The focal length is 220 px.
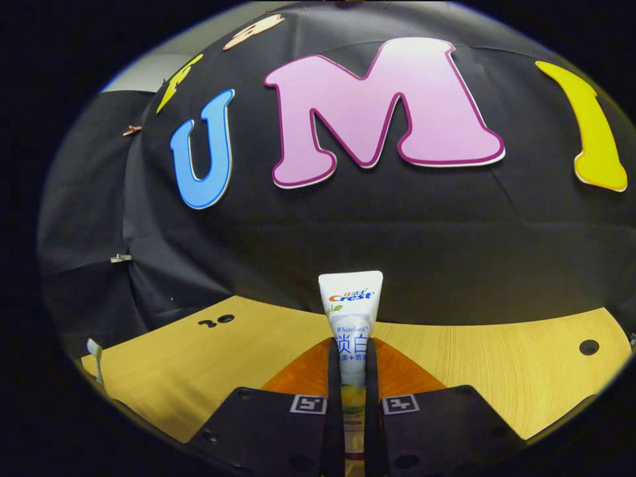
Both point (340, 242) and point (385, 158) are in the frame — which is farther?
point (340, 242)

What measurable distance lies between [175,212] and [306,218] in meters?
0.542

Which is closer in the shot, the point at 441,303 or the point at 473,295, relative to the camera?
the point at 473,295

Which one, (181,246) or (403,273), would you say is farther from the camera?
(181,246)

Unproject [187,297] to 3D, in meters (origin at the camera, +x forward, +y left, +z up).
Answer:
(0.716, 0.536, -0.256)

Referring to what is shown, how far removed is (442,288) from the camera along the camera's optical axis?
301 millimetres

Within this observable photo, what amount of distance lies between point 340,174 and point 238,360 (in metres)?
0.430

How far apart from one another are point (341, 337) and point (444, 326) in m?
0.331

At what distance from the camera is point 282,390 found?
7.2 cm

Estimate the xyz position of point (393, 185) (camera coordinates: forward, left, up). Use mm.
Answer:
(277, -103, 86)

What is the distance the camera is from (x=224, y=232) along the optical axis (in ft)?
1.691

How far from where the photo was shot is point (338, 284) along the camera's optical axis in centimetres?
14.7

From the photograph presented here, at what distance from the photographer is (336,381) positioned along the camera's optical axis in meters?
0.079

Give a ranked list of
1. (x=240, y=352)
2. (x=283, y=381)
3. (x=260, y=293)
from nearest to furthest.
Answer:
1. (x=283, y=381)
2. (x=240, y=352)
3. (x=260, y=293)

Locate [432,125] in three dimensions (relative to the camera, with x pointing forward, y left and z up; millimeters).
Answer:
(216, -144, 174)

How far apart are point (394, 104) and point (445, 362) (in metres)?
0.445

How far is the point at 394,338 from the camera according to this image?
1.118 feet

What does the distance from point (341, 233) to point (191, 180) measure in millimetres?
443

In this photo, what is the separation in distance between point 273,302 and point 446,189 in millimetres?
530

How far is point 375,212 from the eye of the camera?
0.307 m

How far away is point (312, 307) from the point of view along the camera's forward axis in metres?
0.498

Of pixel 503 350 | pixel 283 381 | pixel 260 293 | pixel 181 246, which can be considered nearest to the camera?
pixel 283 381

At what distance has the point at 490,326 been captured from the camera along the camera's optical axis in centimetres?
27.1
